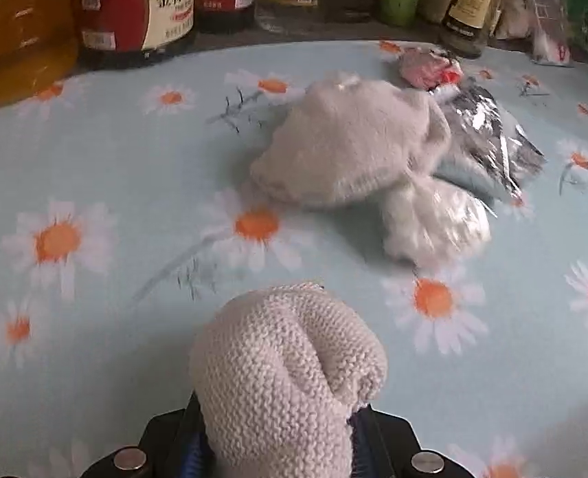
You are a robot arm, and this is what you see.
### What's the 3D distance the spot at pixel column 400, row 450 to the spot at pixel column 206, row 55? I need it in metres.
~0.325 metres

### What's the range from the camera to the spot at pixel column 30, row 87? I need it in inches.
The depth is 10.5 inches.

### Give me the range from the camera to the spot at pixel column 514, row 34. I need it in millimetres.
The depth is 453 millimetres.

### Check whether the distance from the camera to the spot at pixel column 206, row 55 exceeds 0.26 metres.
Yes

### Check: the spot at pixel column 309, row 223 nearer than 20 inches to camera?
Yes

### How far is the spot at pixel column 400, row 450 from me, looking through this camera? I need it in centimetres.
About 8.0 centimetres.

